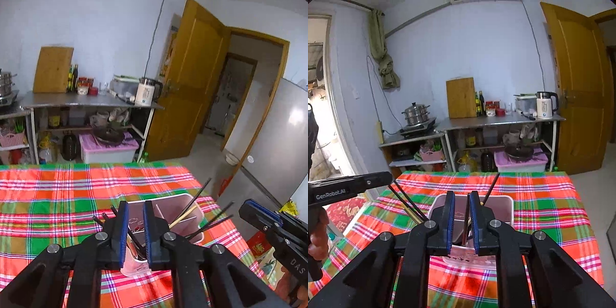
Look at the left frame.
Can you tell how far the wooden door at x=190, y=88 is from the camera?
1. 0.17 m
2. 0.76 m
3. 1.62 m
4. 0.36 m

3

am i right that the dark chopstick at x=134, y=240 is further from camera than the pink divided utensil holder at x=184, y=202
1. No
2. Yes

1

is the surface at x=41, y=122 nearer to camera compared to the plaid tablecloth at x=49, y=190
1. No
2. Yes

1

camera to the surface at x=125, y=97 distance pls
1. 0.66 m
2. 1.39 m

2

